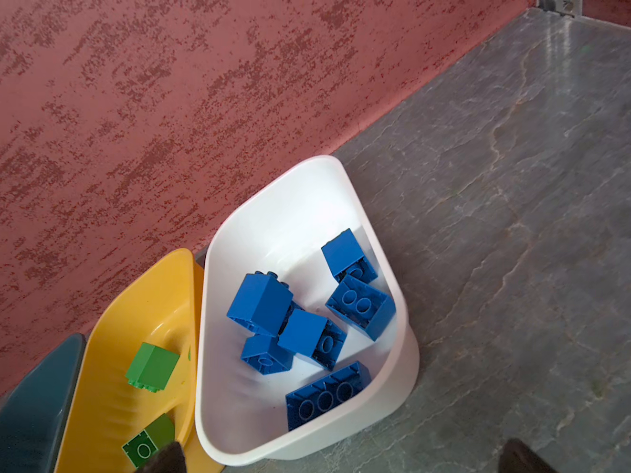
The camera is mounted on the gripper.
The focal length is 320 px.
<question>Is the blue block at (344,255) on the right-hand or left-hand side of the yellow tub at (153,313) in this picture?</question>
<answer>Right</answer>
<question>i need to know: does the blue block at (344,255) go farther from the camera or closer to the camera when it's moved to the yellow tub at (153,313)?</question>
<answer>Farther</answer>
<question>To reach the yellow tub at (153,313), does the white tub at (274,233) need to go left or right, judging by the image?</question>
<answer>Left</answer>
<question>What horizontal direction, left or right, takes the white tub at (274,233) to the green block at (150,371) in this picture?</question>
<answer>Left</answer>
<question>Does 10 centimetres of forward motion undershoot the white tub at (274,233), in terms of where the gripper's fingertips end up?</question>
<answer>Yes</answer>
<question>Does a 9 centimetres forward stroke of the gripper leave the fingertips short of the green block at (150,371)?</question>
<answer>Yes</answer>
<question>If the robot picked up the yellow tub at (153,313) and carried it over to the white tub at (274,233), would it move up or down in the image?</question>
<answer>Up</answer>
